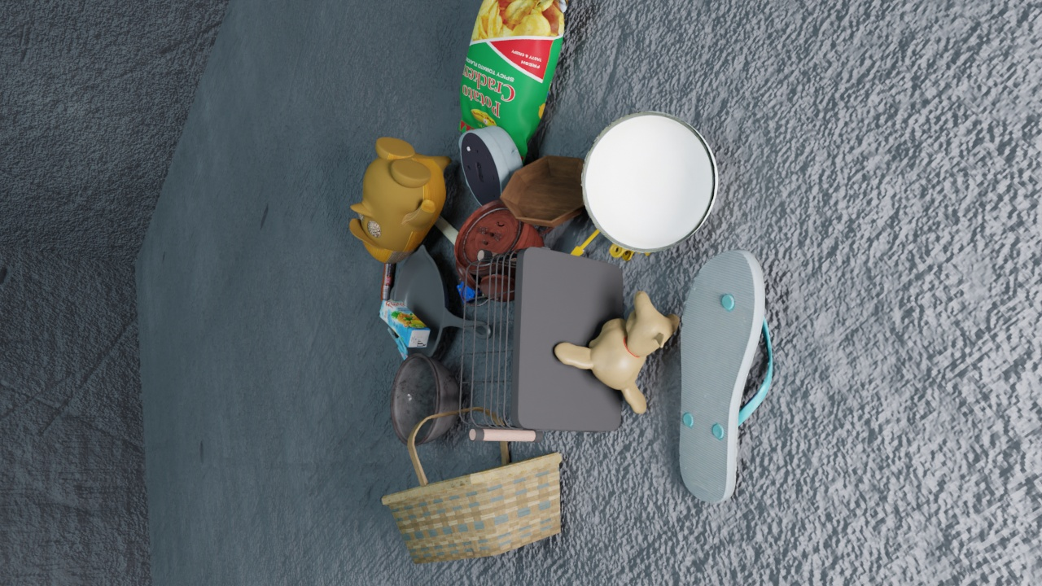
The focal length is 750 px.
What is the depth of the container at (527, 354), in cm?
92.0
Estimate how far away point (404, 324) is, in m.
1.23
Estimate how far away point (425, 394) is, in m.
1.15
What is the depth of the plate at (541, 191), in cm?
100.2
